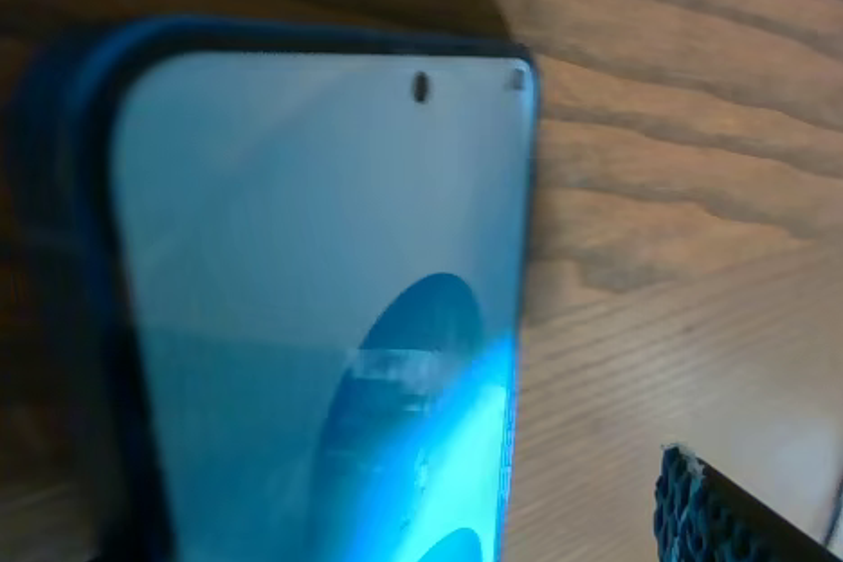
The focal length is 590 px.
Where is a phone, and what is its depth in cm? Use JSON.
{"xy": [274, 170], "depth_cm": 6.3}
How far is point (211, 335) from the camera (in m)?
0.063
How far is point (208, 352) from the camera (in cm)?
6.3
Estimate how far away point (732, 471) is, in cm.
21.5
